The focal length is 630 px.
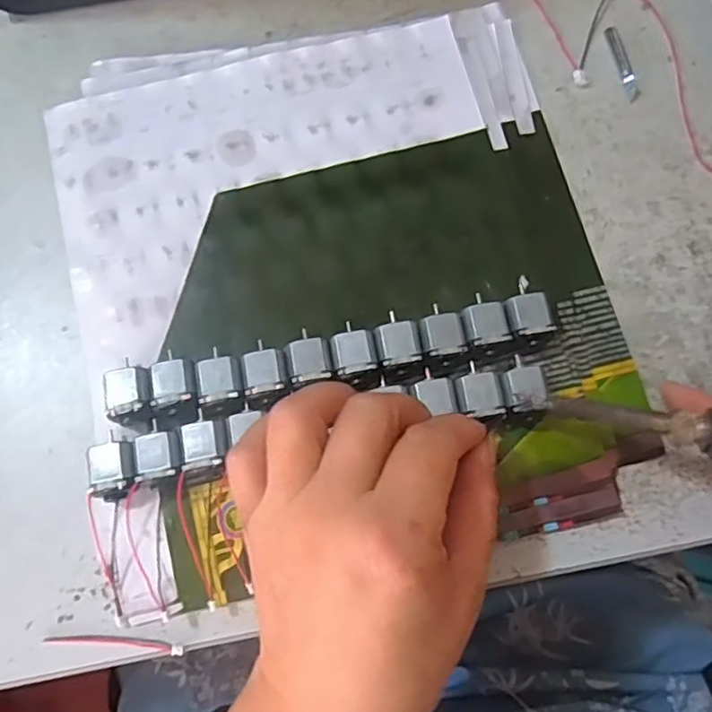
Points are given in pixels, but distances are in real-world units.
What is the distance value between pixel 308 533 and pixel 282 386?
0.270ft

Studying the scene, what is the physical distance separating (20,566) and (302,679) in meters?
0.143

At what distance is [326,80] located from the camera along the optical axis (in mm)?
315

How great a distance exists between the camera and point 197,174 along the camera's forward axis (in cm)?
30.5

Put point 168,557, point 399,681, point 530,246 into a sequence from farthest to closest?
1. point 530,246
2. point 168,557
3. point 399,681

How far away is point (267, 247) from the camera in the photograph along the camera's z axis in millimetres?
292

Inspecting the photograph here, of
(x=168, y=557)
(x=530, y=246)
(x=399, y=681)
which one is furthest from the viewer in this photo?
(x=530, y=246)

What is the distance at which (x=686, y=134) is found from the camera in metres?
0.313

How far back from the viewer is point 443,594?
0.636 feet

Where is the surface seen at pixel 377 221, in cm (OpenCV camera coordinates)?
(1.0, -6.4, 29.7)

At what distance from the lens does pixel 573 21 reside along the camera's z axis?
1.072 ft

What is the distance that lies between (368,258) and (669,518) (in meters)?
0.175

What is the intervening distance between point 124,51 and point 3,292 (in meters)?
0.140

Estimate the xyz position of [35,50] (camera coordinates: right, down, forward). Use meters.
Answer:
(-0.168, -0.160, 0.329)

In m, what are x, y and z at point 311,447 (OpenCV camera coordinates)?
(-0.015, 0.030, 0.209)

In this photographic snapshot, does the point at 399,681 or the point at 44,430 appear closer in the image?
the point at 399,681

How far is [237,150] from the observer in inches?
12.10

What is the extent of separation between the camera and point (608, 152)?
1.022ft

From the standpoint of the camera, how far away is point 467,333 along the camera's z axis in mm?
271

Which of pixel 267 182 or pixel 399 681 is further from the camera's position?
pixel 267 182

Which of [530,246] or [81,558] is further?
[530,246]

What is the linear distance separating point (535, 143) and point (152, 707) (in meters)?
0.382

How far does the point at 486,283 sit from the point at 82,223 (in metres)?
0.193
